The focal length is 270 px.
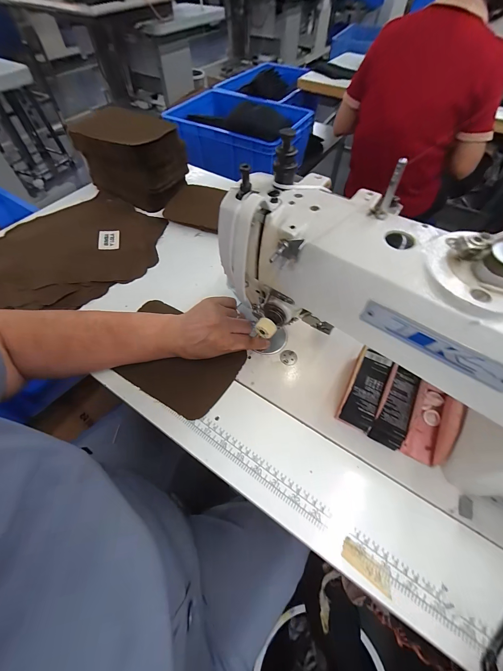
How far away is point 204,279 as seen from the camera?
1.581ft

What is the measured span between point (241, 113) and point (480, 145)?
780 millimetres

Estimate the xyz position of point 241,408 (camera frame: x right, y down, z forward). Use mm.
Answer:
(-12, 96, 356)

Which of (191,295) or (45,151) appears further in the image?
(45,151)

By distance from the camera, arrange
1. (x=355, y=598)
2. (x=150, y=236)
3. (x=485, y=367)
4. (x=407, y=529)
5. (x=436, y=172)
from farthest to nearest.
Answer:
1. (x=436, y=172)
2. (x=150, y=236)
3. (x=355, y=598)
4. (x=407, y=529)
5. (x=485, y=367)

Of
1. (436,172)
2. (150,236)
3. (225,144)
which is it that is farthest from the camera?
(225,144)

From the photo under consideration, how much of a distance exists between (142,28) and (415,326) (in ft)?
7.22

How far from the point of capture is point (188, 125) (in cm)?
97.6

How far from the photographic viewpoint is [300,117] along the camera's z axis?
1.07 meters

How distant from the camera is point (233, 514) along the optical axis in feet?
1.53

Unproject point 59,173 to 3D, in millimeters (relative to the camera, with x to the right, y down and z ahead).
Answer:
(-1397, -1176, 1985)

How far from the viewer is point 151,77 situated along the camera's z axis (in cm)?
201.1

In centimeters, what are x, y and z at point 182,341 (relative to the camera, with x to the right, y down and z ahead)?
(-9.1, 0.9, 36.0)

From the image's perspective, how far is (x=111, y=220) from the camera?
54.5 centimetres

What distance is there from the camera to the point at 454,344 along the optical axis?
18.6cm

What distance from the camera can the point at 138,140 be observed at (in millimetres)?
484

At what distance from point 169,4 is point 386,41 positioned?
52.91 inches

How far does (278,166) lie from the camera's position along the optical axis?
22.4cm

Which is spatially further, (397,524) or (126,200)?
(126,200)

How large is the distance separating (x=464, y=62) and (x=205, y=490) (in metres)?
1.33

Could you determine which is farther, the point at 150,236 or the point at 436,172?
the point at 436,172

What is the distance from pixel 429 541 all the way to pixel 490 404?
175 millimetres

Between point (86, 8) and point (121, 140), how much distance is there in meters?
1.49
